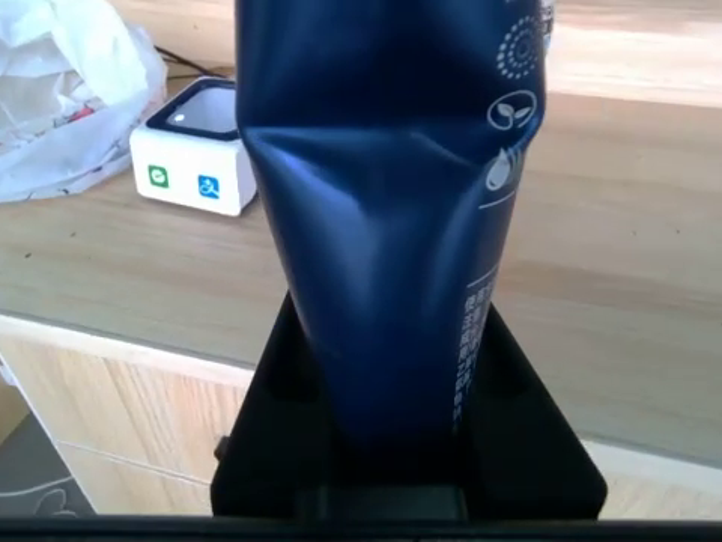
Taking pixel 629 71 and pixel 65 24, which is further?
pixel 629 71

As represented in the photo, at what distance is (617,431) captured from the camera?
0.868 feet

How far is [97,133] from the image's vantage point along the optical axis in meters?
0.42

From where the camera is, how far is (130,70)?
502 mm

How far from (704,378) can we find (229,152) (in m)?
0.33

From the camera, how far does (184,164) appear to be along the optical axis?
358 millimetres

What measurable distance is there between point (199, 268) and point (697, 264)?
0.36 metres

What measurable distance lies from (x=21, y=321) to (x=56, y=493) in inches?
44.36

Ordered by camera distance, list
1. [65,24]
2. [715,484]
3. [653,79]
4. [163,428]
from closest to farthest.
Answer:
[715,484], [163,428], [65,24], [653,79]

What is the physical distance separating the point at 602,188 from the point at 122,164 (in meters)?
0.42

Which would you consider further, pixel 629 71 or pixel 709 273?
pixel 629 71

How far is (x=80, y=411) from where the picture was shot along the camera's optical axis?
0.34m

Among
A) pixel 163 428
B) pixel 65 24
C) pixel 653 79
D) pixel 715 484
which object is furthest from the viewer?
pixel 653 79

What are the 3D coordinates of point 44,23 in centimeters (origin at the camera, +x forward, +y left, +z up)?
(51.4, 34.2, 26.8)

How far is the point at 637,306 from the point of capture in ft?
1.08

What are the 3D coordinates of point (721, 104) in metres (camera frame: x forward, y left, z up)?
(0.584, -0.421, 0.195)

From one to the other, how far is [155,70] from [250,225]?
0.24 meters

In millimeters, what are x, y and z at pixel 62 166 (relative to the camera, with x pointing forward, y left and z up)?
(394, 246, 86)

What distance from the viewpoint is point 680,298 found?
1.102 feet

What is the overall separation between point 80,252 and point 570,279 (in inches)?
13.91

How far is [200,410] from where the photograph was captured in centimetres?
29.7

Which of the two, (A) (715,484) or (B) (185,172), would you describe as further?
(B) (185,172)

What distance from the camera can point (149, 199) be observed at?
40.5cm
